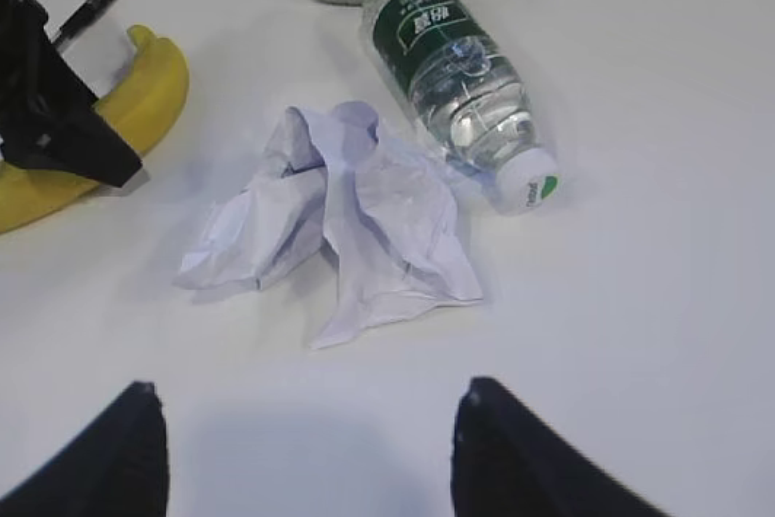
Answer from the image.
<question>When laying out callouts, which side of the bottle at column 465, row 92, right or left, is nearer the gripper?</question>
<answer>Left.</answer>
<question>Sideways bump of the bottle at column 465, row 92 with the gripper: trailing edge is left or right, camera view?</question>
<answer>Left.</answer>
